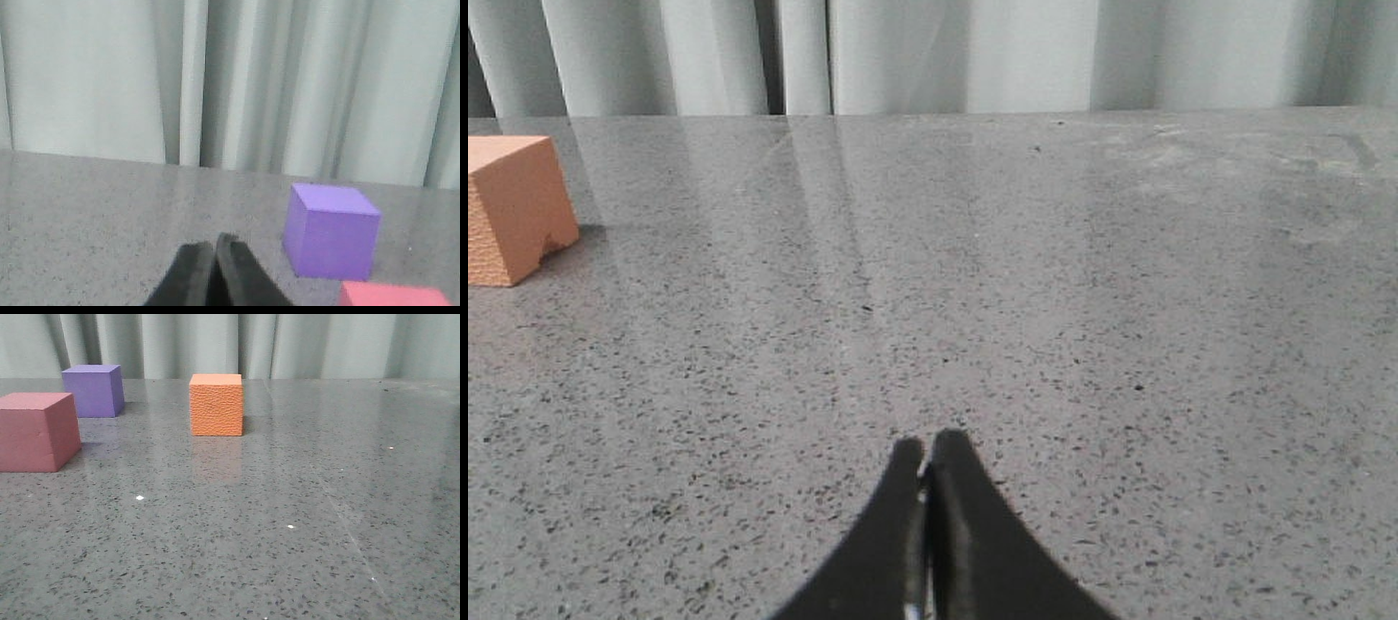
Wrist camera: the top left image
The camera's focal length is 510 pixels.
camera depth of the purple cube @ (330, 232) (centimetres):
41.6
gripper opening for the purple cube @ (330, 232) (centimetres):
8.3
